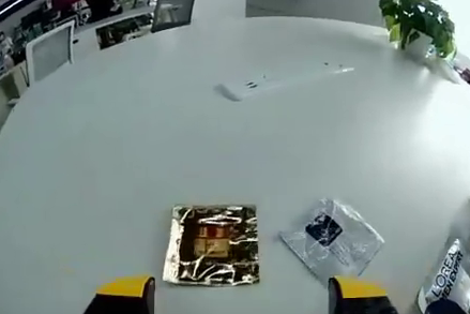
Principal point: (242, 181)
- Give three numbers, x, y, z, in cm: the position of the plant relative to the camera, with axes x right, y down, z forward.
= (61.0, -57.7, 52.1)
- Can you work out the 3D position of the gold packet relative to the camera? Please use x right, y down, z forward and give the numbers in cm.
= (-1.9, 4.9, 14.9)
